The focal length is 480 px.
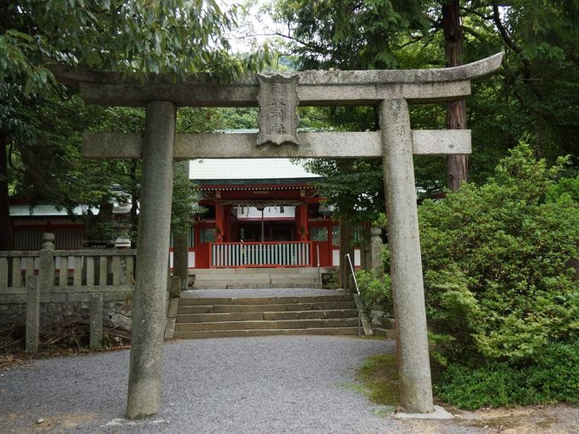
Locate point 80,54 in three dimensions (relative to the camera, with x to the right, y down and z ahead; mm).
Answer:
(-2118, -1648, 4781)

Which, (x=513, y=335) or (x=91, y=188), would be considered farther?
(x=91, y=188)

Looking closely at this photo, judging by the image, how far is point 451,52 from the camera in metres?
9.11

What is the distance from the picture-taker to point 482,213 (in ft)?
18.3

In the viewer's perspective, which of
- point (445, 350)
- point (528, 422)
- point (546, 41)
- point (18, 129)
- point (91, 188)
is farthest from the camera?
point (91, 188)

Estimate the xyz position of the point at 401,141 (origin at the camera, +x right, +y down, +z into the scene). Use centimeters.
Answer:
(113, -77, 486)

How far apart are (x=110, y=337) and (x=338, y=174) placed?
5707 millimetres

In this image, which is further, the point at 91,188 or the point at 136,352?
the point at 91,188

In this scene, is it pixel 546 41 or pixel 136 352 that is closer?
pixel 136 352

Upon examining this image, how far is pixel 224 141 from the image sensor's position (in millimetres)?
4873

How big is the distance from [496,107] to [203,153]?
8.43 meters

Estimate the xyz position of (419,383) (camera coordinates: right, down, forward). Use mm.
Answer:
(1246, 1592, 4596)

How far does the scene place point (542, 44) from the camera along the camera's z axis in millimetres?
8574

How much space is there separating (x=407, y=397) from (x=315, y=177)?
10798mm

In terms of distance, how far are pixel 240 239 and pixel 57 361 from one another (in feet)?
44.3

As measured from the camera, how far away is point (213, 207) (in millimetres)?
17207

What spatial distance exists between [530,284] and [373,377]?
86.4 inches

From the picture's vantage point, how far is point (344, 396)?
530cm

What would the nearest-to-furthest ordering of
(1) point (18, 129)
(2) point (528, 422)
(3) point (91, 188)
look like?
(2) point (528, 422)
(1) point (18, 129)
(3) point (91, 188)

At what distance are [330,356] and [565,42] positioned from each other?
8340 mm

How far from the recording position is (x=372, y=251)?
10.7m

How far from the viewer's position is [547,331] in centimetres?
473

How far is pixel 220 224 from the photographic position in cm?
1639
